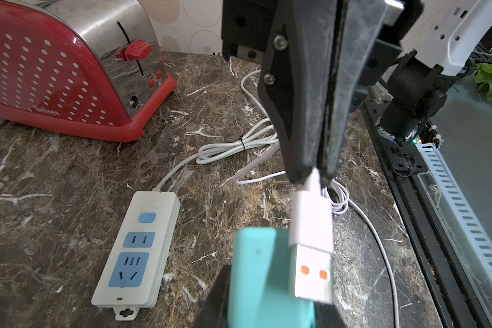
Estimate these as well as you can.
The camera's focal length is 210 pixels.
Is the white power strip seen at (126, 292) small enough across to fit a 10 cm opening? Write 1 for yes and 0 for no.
1
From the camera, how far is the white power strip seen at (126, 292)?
Roughly 227 mm.
